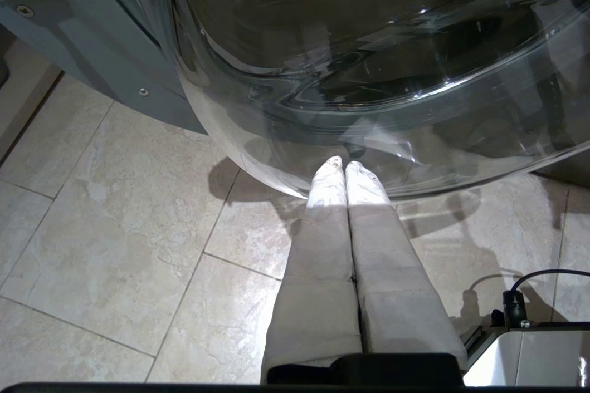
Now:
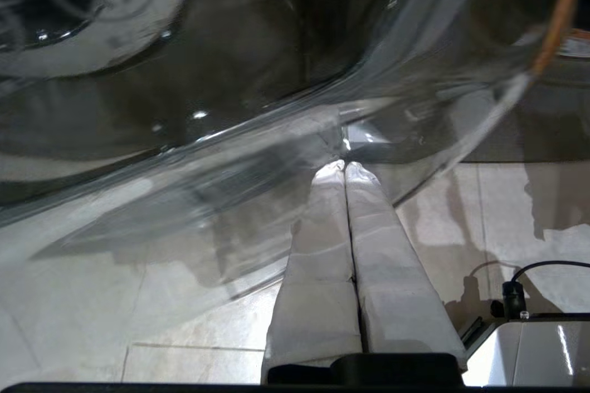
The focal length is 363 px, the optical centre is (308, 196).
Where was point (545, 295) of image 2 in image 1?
[550, 304]
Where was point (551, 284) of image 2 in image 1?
[556, 293]
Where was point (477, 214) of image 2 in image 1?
[484, 221]
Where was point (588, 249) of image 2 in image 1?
out of view
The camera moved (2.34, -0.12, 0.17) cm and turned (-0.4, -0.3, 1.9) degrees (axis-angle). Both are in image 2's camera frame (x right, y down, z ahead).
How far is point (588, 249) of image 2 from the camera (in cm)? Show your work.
Match in image 1: out of view, so can't triangulate
Estimated depth ≈ 71.8 cm
